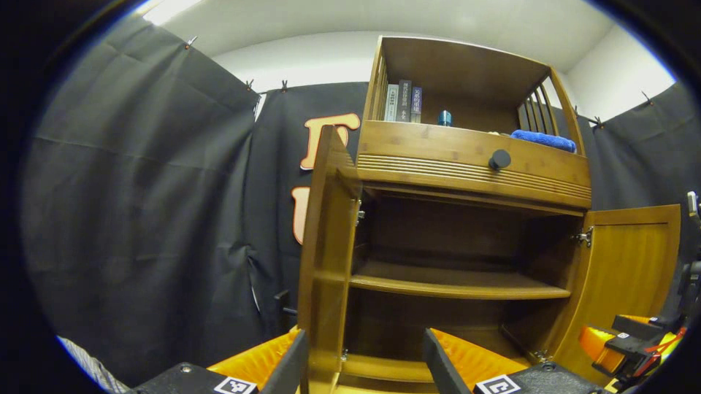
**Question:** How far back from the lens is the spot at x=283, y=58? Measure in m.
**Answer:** 1.339 metres from the camera.

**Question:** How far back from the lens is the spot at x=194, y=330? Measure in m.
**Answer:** 0.651 metres from the camera.

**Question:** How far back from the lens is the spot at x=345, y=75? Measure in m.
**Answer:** 1.209 metres from the camera.

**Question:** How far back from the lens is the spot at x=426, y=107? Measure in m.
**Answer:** 0.831 metres from the camera.

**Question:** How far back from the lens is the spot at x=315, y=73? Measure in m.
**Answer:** 1.253 metres from the camera.

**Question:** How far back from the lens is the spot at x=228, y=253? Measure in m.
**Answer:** 0.939 metres from the camera.

